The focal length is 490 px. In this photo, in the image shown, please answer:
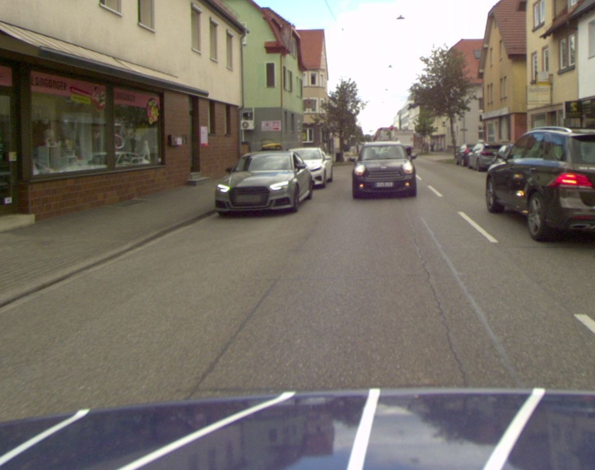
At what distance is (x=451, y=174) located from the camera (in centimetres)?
2107

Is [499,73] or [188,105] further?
[499,73]

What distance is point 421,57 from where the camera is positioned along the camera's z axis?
34.6m

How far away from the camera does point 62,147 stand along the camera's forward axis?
11.3m

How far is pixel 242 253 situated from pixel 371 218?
321 centimetres

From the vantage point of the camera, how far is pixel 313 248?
26.2 ft

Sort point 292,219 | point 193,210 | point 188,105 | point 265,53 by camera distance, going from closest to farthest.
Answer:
1. point 292,219
2. point 193,210
3. point 188,105
4. point 265,53

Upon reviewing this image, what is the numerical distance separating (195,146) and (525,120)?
77.3ft

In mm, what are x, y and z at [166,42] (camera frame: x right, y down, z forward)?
(-3795, -5730, 14532)

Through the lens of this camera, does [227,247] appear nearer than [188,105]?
Yes

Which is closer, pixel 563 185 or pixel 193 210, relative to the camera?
pixel 563 185

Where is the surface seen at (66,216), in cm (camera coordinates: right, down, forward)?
(-456, -47, 1096)

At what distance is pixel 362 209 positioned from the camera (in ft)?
39.3

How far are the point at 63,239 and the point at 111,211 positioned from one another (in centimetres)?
308

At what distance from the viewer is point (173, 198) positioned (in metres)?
14.6

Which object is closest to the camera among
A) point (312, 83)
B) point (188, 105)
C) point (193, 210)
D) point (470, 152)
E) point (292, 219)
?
point (292, 219)

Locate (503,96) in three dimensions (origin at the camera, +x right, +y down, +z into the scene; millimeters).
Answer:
(15480, -10124, 33149)

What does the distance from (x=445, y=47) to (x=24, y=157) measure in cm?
3076

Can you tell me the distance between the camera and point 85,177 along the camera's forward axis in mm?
11616

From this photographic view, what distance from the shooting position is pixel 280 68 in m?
31.8

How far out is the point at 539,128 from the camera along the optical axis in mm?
27012

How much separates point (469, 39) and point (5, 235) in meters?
56.1

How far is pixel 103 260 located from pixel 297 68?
107 feet
